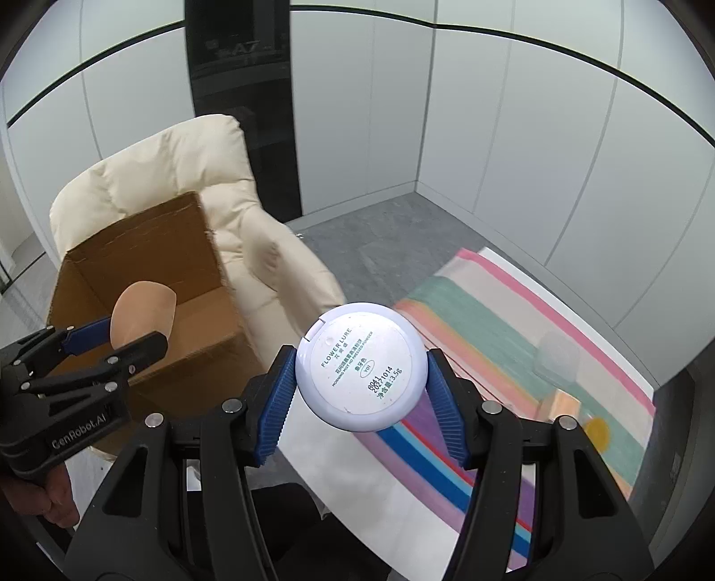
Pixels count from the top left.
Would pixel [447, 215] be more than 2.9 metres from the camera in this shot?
Nope.
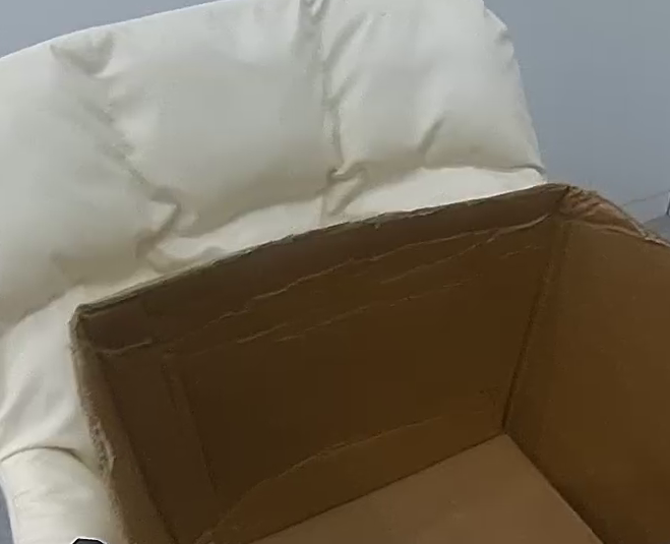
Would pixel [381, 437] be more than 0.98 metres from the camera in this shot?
Nope.
